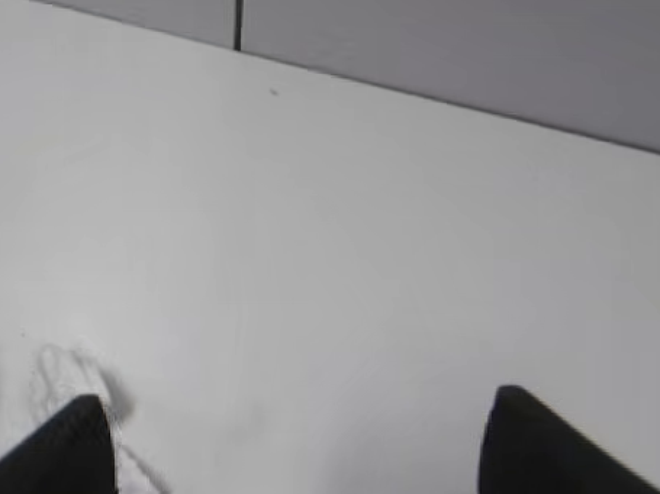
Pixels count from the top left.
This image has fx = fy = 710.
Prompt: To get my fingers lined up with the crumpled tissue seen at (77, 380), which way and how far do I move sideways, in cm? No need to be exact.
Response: About 11cm left.

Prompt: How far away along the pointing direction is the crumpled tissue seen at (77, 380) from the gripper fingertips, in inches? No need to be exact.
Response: Close to 9in.

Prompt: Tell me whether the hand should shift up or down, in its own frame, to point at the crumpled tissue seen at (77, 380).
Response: Move the gripper down.

